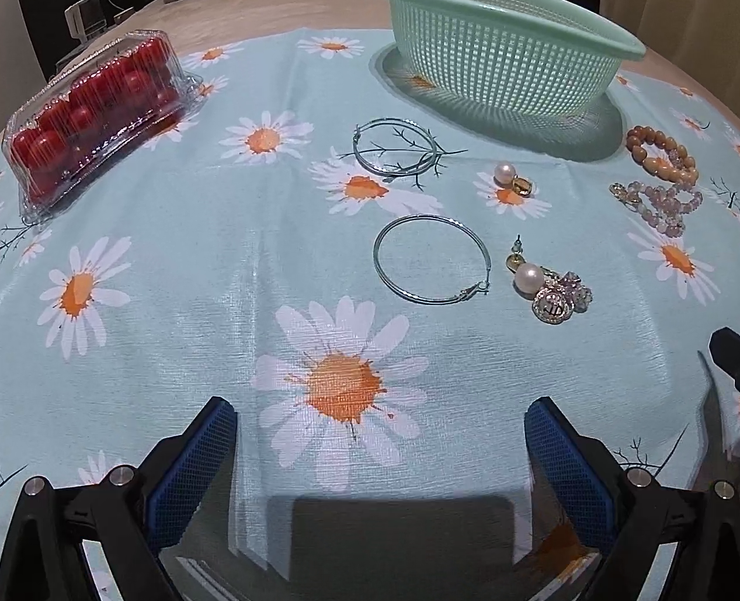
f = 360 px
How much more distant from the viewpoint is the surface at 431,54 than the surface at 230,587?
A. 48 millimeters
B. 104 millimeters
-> B
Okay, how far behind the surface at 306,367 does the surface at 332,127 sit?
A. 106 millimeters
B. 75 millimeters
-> B
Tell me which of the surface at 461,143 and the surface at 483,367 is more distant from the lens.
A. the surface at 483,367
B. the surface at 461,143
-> B
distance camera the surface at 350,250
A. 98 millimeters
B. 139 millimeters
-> B
